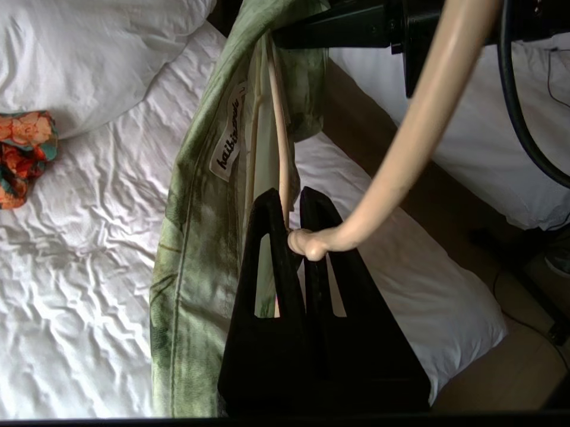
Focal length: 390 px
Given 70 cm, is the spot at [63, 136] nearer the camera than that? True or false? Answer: False
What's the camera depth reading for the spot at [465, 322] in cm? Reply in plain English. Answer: 85.6 cm.
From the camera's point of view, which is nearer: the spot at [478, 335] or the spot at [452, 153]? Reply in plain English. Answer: The spot at [478, 335] is nearer the lens.
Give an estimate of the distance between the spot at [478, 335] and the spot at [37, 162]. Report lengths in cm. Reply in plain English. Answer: ~109.2 cm
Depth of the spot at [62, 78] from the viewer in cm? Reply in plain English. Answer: It's roughly 89.7 cm from the lens.
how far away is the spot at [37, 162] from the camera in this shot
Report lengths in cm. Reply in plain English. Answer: Maybe 88.9 cm.
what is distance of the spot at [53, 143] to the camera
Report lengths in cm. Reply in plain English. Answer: 87.9 cm from the camera.
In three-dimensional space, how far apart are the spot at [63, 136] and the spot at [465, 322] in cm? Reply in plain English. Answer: approx 106.5 cm
